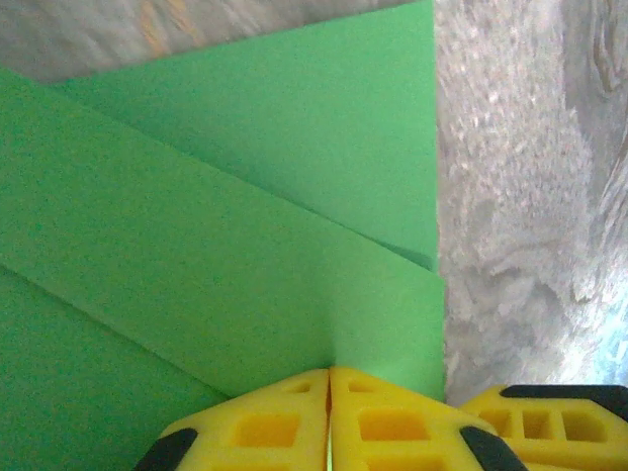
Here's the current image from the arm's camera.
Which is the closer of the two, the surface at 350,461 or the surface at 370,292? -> surface at 350,461
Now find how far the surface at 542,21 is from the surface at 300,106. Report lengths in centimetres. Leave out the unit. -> 7.7
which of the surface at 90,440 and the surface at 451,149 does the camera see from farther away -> surface at 451,149
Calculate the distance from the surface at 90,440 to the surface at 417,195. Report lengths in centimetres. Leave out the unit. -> 7.7
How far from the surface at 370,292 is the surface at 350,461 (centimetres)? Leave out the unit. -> 4.0
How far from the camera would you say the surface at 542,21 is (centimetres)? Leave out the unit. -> 9.9
